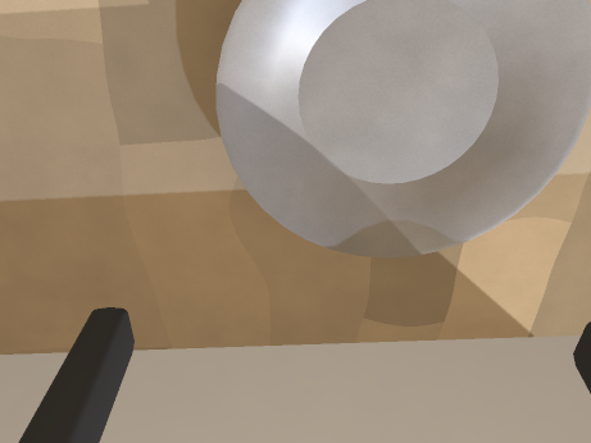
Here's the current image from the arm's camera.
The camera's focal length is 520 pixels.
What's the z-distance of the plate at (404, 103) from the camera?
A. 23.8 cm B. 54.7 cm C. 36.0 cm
A.

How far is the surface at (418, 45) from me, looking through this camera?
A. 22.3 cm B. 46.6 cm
A.

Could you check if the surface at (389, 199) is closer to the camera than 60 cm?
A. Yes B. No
A.

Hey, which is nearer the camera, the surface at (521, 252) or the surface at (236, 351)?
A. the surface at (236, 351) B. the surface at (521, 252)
B.

